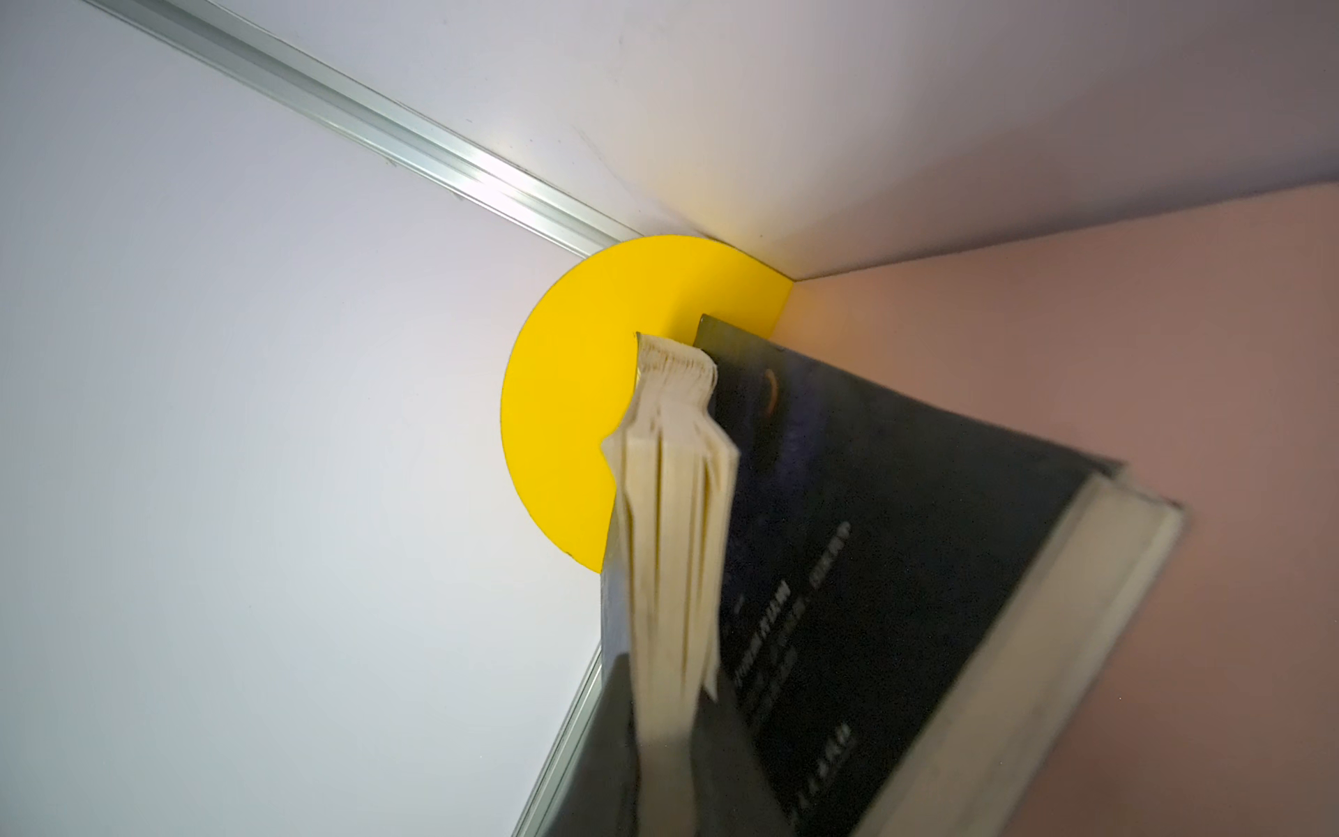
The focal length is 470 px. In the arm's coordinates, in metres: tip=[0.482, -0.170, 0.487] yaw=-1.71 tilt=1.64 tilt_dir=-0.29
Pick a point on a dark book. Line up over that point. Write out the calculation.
Dark book: at (946, 553)
Spot straight below the gripper: (796, 730)
Offset right in the picture ≈ 0.048 m
Offset up in the picture ≈ -0.002 m
Picture right, in the arm's axes = (cos(yaw), sin(yaw)) = (cos(-1.71), sin(-1.71)) = (-0.139, -0.990)
Picture up, in the arm's axes = (-sin(yaw), cos(yaw)) = (0.990, -0.139)
Move = offset right × picture right + offset up × picture up = 0.048 × (-0.139, -0.990) + (-0.002) × (0.990, -0.139) = (-0.009, -0.047) m
New position = tip + move = (0.482, -0.170) + (-0.009, -0.047) = (0.473, -0.217) m
Distance to move = √((-0.009)² + (-0.047)²) = 0.048 m
Lined up to begin with (within 0.02 m)? 0.048 ≥ 0.02, so no
